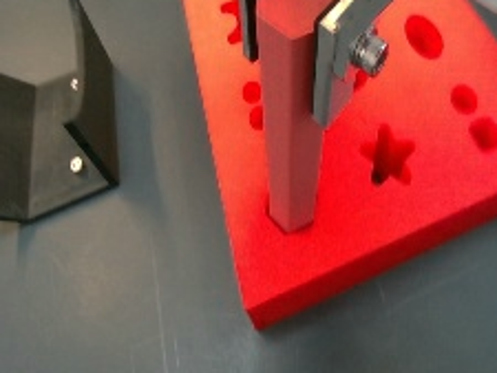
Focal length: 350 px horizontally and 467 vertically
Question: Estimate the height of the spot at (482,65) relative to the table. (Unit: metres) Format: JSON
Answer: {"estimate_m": 0.049}

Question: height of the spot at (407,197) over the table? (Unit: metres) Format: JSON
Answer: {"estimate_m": 0.049}

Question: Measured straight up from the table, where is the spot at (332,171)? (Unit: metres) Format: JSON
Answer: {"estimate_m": 0.049}

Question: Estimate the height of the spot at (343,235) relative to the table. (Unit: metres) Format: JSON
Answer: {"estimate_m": 0.049}

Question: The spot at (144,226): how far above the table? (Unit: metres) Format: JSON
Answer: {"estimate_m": 0.000}

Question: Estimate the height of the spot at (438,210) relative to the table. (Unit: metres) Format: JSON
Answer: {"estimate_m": 0.049}

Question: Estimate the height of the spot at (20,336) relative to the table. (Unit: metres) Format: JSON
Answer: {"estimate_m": 0.000}

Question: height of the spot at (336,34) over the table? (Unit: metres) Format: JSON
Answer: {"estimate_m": 0.174}

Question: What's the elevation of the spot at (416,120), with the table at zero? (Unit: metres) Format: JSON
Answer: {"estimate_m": 0.049}

